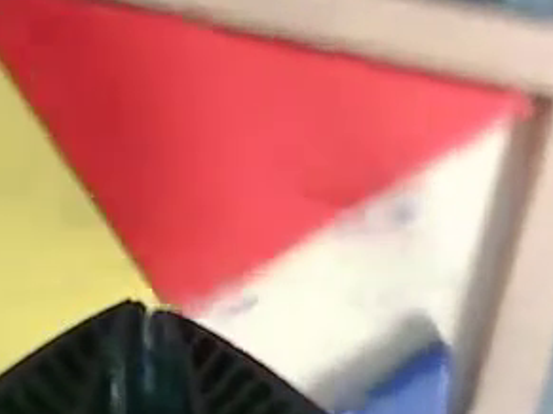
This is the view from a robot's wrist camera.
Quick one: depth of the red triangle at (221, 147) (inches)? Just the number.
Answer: 5.4
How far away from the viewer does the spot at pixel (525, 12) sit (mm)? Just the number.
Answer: 139
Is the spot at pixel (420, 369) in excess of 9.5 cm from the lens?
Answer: yes
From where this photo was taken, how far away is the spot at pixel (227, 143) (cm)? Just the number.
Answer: 13.8
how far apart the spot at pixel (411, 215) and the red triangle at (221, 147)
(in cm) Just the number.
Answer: 3.4
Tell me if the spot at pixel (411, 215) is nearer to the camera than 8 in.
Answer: yes
